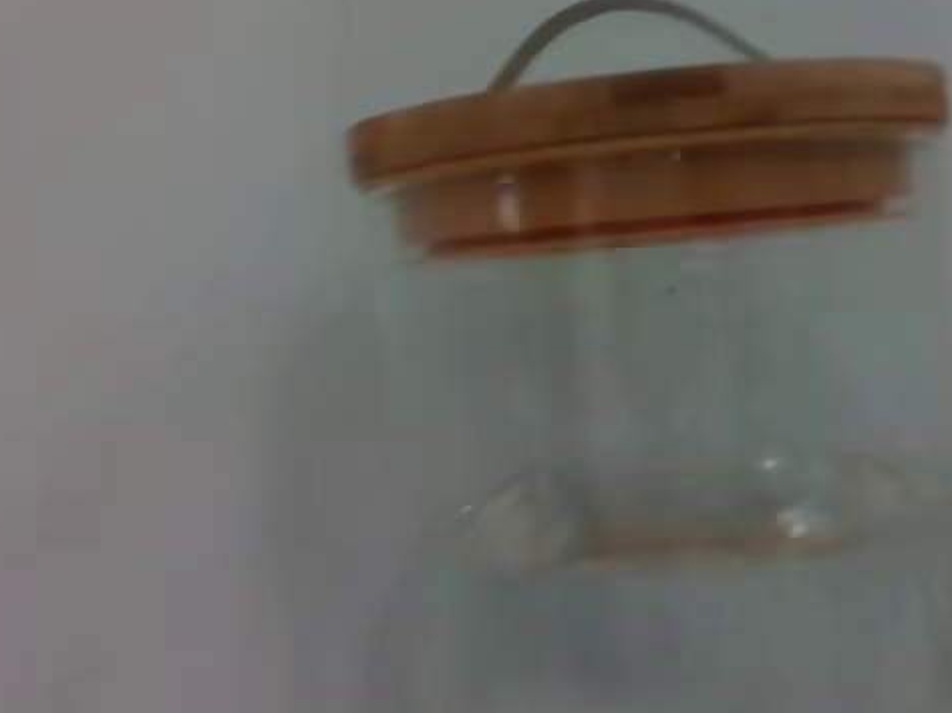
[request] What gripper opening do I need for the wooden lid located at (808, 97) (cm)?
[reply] 1.5cm
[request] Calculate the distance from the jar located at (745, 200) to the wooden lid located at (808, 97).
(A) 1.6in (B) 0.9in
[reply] (B) 0.9in
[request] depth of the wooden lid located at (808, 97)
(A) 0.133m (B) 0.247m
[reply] (B) 0.247m
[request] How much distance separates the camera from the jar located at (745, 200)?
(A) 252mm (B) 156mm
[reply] (A) 252mm
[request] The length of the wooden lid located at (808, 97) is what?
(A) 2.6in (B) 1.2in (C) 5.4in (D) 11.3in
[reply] (C) 5.4in
